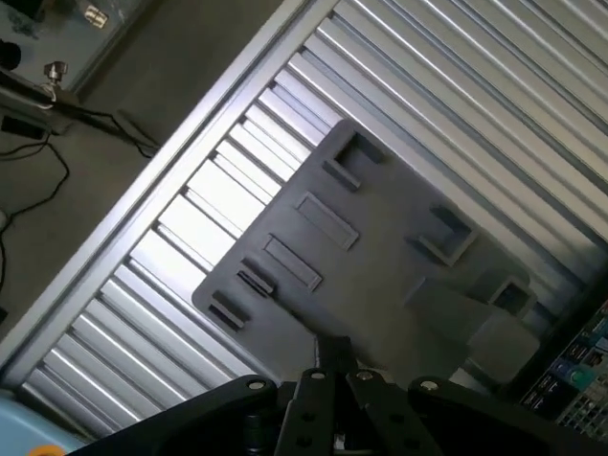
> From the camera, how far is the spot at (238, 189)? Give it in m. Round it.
0.33
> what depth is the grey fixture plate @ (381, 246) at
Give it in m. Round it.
0.32
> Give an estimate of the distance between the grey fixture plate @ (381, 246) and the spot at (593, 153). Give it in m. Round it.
0.21
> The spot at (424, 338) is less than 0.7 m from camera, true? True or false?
true
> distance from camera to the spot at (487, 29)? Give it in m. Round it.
0.33
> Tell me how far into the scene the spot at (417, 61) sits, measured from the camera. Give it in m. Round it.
0.33
